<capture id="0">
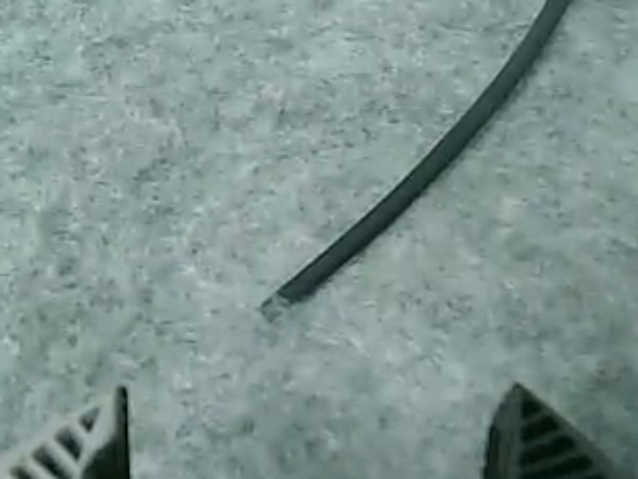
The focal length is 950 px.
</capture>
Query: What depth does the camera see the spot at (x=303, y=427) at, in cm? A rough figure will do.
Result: From where the picture was taken, the spot at (x=303, y=427) is about 19 centimeters away.
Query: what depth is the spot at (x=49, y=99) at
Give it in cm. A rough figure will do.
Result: From where the picture was taken, the spot at (x=49, y=99) is about 21 centimeters away.
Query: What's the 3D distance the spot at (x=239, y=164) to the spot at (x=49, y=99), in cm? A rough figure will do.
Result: As the crow flies, the spot at (x=239, y=164) to the spot at (x=49, y=99) is 5 centimeters.
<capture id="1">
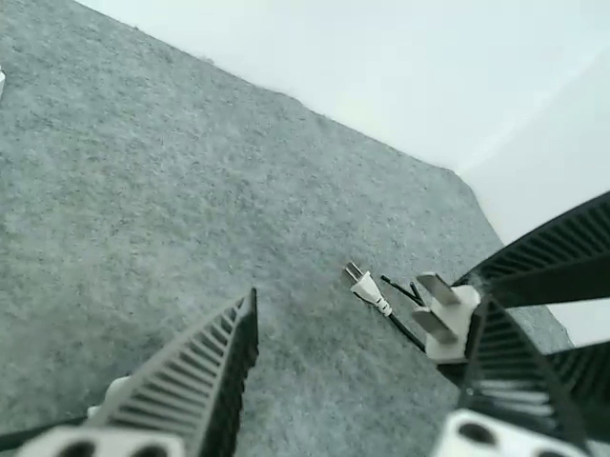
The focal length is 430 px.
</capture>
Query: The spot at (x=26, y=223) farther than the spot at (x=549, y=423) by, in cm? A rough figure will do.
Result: The extra depth of the spot at (x=26, y=223) over the spot at (x=549, y=423) is 9 centimeters.
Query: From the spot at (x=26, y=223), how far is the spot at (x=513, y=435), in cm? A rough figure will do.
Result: The straight-line distance between the spot at (x=26, y=223) and the spot at (x=513, y=435) is 18 centimeters.
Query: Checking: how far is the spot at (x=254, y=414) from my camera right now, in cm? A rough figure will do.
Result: The camera is separated from the spot at (x=254, y=414) by 20 centimeters.
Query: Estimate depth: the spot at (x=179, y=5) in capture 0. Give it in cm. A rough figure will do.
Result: In camera coordinates, the spot at (x=179, y=5) in capture 0 has a depth of 22 centimeters.
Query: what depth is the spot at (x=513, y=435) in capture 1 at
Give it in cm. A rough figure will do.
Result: The distance between the camera and the spot at (x=513, y=435) in capture 1 comes out to 8 centimeters.
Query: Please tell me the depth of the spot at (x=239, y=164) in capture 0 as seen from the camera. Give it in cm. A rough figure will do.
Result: The range from the camera to the spot at (x=239, y=164) in capture 0 is 21 centimeters.
